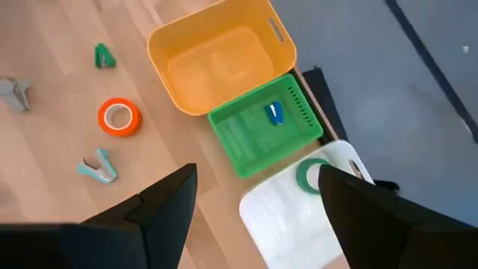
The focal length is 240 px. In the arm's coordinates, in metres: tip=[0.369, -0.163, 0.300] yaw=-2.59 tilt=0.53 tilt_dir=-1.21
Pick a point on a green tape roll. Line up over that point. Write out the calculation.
Green tape roll: pixel (310, 175)
Going straight down, the gripper lands at: (223, 173)
Offset right in the picture: about 0.142 m
Offset up in the picture: about -0.003 m
Picture right, in the arm's axes = (cos(yaw), sin(yaw)) = (cos(-2.59), sin(-2.59)) = (-0.852, -0.524)
Picture up, in the arm's axes = (-sin(yaw), cos(yaw)) = (0.524, -0.852)
Move = offset right * picture right + offset up * picture up = 0.142 * (-0.852, -0.524) + (-0.003) * (0.524, -0.852) = (-0.123, -0.072) m
Target = tip + move = (0.369, -0.163) + (-0.123, -0.072) = (0.246, -0.235) m
Length of the move = sqrt((-0.123)^2 + (-0.072)^2) = 0.143 m
Lined up before the move (within 0.02 m)? 0.143 >= 0.02, so no
